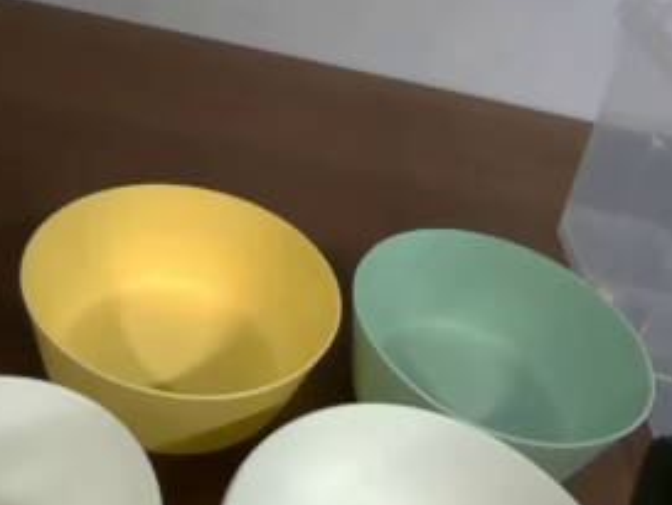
The scene depth at pixel (25, 323) is 32.3 centimeters.
Relative to the camera, pixel (146, 304) sits at a depth of 34.5 centimeters.
From where the picture was taken, pixel (3, 277) is about 34.1 centimeters away.
Of pixel (365, 461) and pixel (648, 250), the one farther from the camera is pixel (648, 250).
